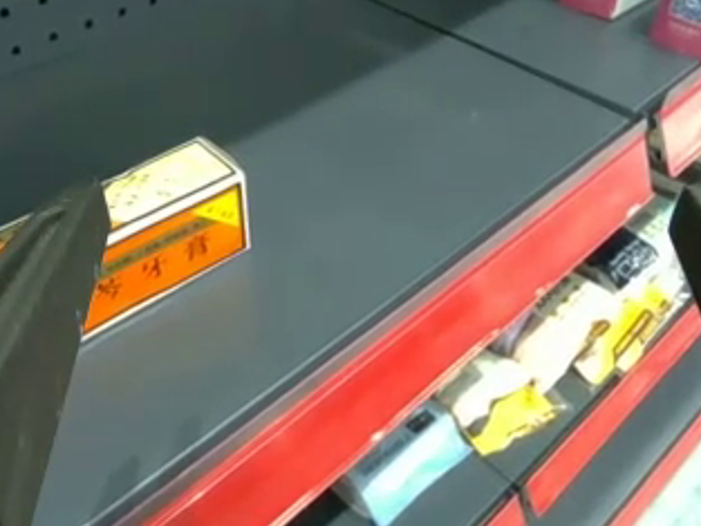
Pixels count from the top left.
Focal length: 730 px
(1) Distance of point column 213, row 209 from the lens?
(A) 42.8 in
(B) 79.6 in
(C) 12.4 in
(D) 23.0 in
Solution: (C)
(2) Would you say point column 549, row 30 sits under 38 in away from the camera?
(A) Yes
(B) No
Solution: (A)
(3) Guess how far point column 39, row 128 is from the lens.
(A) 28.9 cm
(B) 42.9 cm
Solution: (B)
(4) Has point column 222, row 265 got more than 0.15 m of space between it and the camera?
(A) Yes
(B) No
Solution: (A)
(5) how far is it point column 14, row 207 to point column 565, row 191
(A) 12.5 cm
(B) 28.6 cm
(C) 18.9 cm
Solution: (B)
